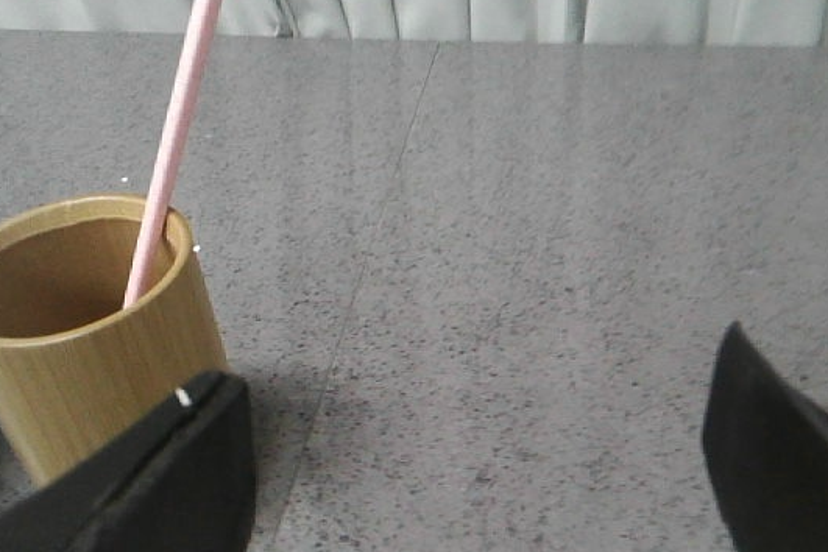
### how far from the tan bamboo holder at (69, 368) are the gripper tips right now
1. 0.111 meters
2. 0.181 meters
2

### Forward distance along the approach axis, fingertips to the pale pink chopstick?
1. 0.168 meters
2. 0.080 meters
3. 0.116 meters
1

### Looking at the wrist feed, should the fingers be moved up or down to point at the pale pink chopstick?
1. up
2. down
1

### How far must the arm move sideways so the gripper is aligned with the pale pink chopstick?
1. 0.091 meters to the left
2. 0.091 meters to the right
1

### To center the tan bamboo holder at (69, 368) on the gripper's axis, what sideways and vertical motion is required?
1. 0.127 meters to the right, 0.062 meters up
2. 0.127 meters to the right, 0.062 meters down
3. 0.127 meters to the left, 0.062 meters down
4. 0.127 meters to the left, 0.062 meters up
3

